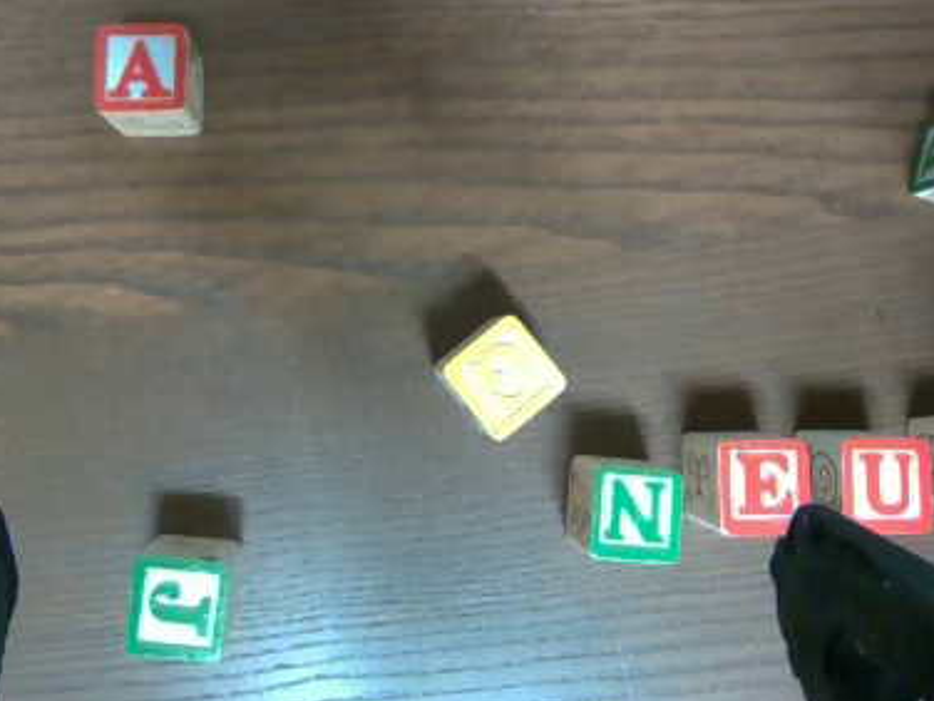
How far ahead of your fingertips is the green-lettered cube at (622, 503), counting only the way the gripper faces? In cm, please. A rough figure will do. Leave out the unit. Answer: 13
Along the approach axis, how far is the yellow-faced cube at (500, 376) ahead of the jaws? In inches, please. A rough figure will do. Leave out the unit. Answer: 6
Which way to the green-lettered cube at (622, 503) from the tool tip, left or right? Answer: right
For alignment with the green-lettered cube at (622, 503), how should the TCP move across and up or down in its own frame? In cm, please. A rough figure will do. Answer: 8 to the right; 11 down
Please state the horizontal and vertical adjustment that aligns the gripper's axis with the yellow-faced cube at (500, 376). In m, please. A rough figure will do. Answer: 0.04 to the right; 0.07 down
